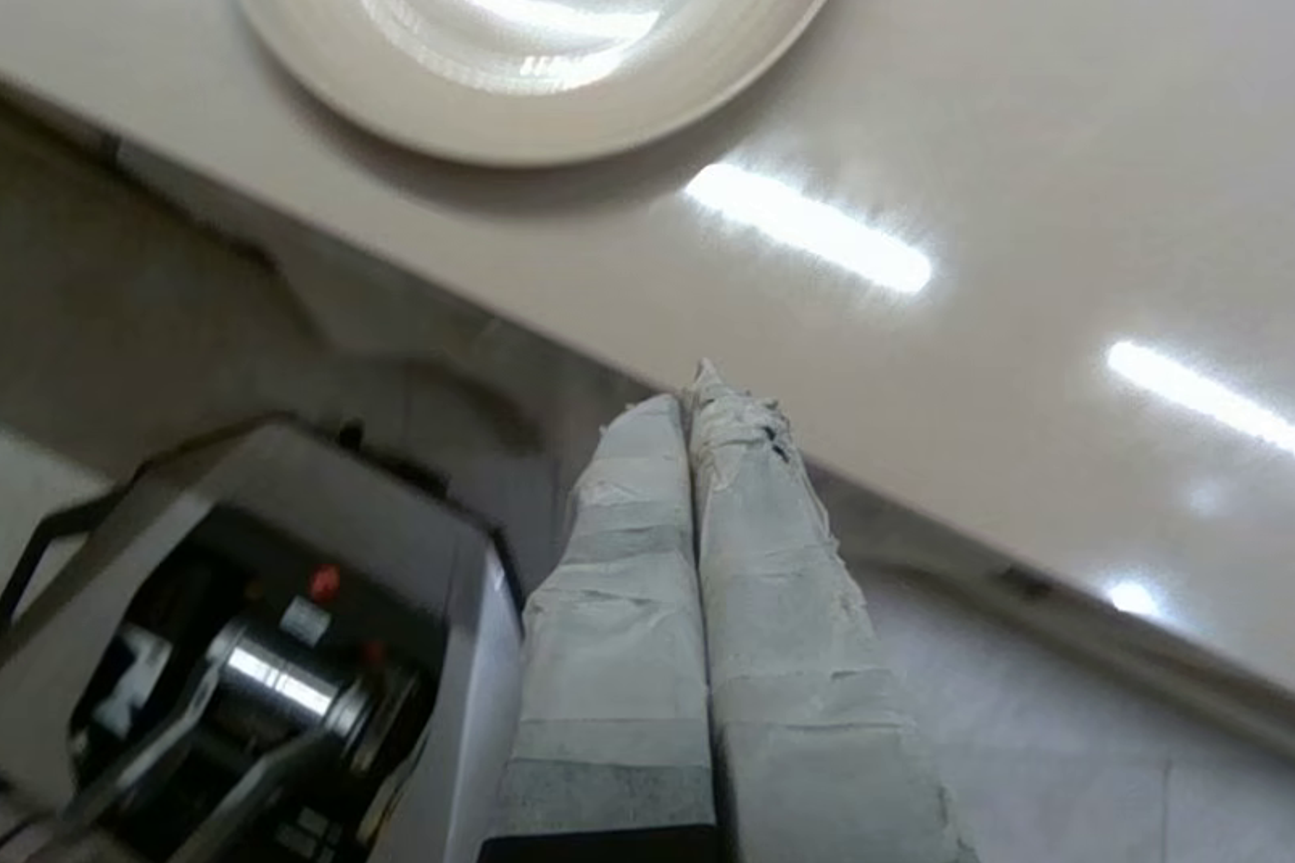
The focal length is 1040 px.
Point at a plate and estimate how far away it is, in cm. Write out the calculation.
Position in the image: (522, 28)
Endpoints: (255, 29), (802, 29)
Apparent size = 802 − 255 = 547 px
Physical size ≈ 16.9 cm
Depth = focal length × physical size ÷ apparent size = 1040 × 16.9 ÷ 547 = 32.1 cm
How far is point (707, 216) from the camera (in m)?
0.33
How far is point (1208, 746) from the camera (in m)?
1.15
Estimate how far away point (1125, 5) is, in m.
0.32
